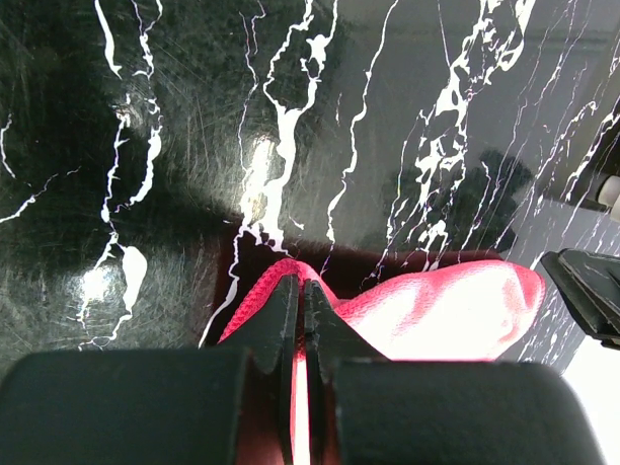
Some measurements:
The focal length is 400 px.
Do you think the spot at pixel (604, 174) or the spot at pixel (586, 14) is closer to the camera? spot at pixel (586, 14)
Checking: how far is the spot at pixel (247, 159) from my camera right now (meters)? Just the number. 0.152
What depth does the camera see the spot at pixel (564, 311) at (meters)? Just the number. 0.524
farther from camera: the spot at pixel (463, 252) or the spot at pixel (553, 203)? spot at pixel (553, 203)
